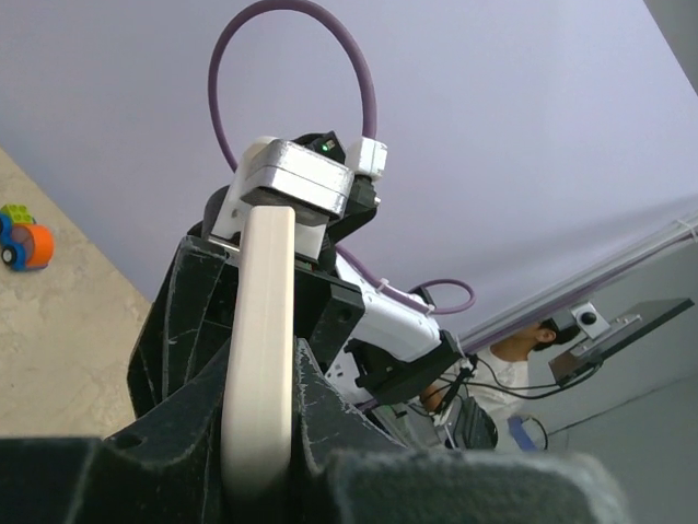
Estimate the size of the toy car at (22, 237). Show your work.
Actual size: about 10.1 cm
Opposite edges: (8, 205), (36, 269)
Size in pixels = sqrt((36 - 8)^2 + (269 - 205)^2) = 70 px
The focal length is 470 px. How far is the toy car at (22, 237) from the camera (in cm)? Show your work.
Distance from the camera = focal length * actual size / size in pixels = 470 * 10.1 / 70 = 67.8 cm
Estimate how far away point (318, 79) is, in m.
0.724
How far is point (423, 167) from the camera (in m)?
0.766
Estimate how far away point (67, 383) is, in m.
0.637
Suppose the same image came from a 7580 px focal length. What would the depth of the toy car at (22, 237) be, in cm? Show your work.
Distance from the camera = focal length * actual size / size in pixels = 7580 * 10.1 / 70 = 1093.7 cm
